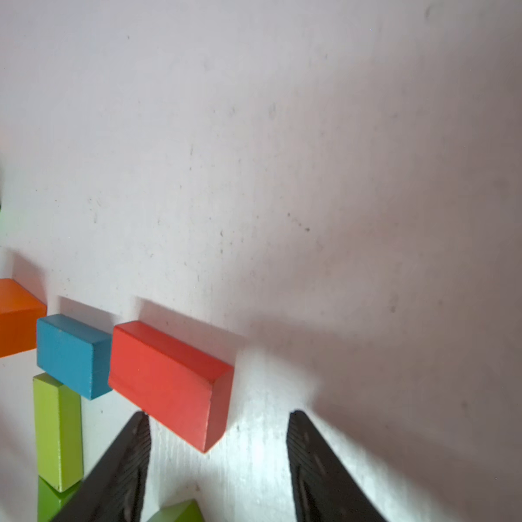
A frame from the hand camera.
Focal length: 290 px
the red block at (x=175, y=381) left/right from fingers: 1.9 centimetres left.
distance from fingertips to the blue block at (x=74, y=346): 10.3 centimetres.
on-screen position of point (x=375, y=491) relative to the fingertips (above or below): Below.
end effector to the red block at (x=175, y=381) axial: 2.2 centimetres.
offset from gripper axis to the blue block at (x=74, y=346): 8.1 centimetres left, then 2.3 centimetres down.
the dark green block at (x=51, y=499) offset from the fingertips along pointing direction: 3.8 centimetres.
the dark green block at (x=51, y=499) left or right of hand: Left.
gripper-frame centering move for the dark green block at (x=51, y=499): 10.7 centimetres left, then 11.9 centimetres down.
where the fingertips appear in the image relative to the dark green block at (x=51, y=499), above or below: Above.
